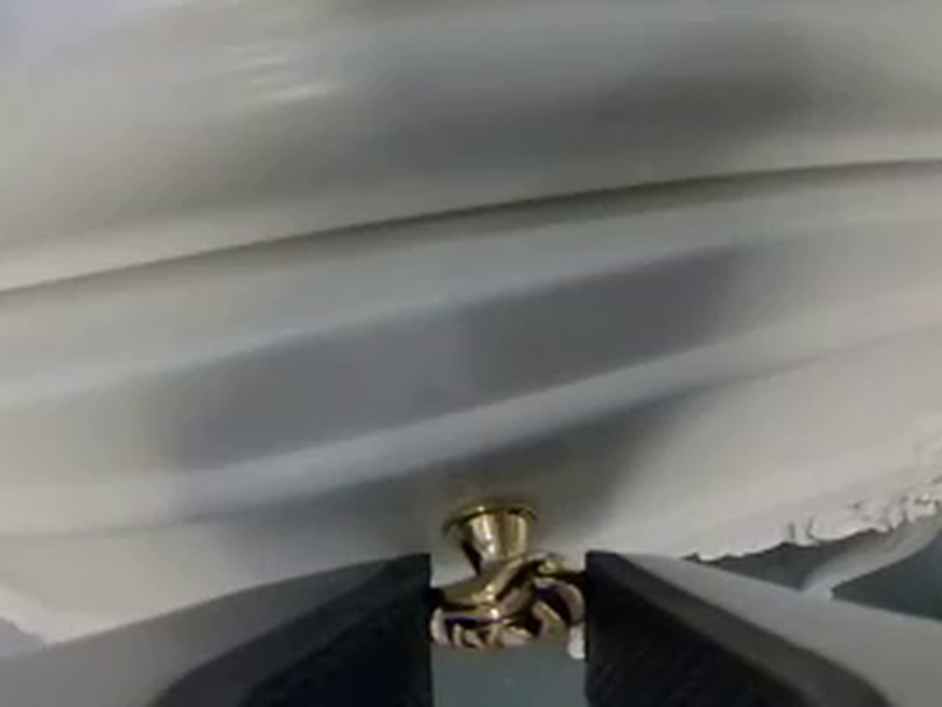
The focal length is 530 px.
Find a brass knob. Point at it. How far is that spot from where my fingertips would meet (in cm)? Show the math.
Where the fingertips would meet: pixel (539, 542), depth ≈ 11.0 cm
Brass knob: pixel (495, 579), depth ≈ 8.5 cm
Forward = object depth − fingertip depth = 8.5 − 11.0 = -2.5 cm
Right of the fingertips ≈ -0.9 cm
Down from the fingertips ≈ -0.5 cm
Distance = √(forward² + right² + down²) = √((-2.5)² + (-0.9)² + (-0.5)²) = 2.7 cm
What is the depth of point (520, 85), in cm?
6.3
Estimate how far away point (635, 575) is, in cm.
7.5
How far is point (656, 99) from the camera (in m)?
0.07
